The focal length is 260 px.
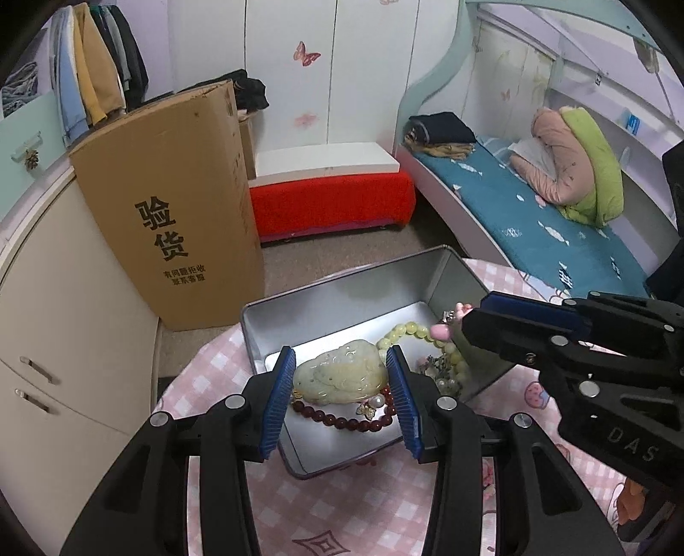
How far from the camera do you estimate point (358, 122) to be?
120.8cm

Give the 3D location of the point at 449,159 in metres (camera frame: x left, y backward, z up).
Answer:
(-0.529, -1.133, 0.634)

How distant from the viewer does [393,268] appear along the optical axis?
16.7 centimetres

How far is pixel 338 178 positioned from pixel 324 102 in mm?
451

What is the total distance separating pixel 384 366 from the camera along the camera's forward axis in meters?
0.122

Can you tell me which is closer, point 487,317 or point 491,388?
point 487,317

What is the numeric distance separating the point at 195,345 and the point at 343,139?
123.7 cm

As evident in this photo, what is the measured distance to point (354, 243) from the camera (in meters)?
1.336

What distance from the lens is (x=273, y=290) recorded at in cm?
113.3

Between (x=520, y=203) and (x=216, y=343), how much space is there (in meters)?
1.238

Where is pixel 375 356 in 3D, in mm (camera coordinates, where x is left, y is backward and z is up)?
(-15, -123, -34)

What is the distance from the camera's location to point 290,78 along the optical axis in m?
0.940

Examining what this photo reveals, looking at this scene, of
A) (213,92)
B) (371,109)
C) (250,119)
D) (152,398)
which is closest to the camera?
(213,92)

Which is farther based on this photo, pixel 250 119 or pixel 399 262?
pixel 250 119

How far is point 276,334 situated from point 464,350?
0.139 m

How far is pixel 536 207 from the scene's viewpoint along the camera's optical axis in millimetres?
945

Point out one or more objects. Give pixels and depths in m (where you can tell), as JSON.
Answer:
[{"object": "red bench", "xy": [329, 200], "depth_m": 1.129}, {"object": "pale green jade pendant", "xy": [338, 377], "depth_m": 0.116}, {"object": "bed", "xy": [535, 226], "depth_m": 0.841}, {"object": "dark red bead bracelet", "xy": [342, 421]}, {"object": "open metal tin", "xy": [342, 286], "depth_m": 0.159}, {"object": "pale yellow-green bead bracelet", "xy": [411, 329]}]

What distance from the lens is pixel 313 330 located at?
0.610 feet
